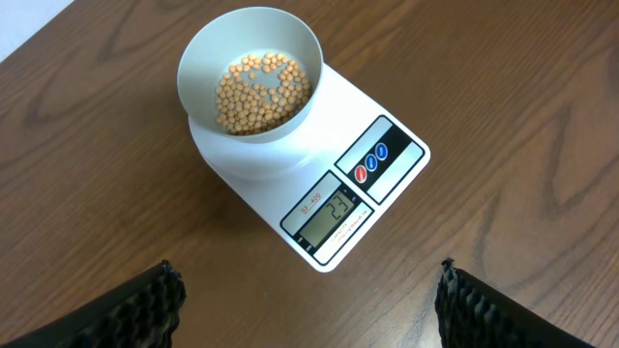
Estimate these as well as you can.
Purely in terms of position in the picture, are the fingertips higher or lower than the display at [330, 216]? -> lower
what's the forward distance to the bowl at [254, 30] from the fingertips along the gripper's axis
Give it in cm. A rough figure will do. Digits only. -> 24
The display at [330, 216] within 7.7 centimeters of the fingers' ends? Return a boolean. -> false
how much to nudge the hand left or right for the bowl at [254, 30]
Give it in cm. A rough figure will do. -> 5 to the left
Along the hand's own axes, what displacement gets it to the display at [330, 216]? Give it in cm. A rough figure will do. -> 2 to the right, 8 down and 16 forward
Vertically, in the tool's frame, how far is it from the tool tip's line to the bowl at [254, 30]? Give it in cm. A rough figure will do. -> 6 up
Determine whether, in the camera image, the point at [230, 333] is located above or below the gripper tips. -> below
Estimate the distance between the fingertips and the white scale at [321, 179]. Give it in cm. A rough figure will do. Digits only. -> 19
